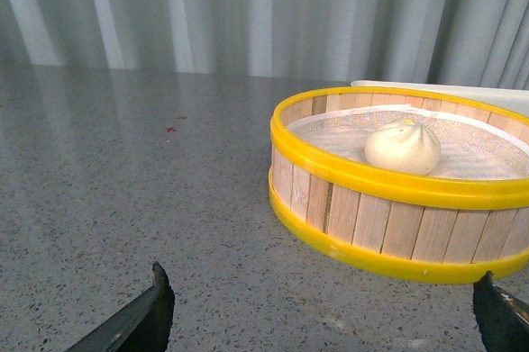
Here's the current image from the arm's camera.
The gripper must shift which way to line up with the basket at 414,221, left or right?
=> right
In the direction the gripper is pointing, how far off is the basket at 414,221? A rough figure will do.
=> 9 centimetres
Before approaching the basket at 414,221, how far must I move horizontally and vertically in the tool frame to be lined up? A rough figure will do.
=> right 6 centimetres; down 3 centimetres
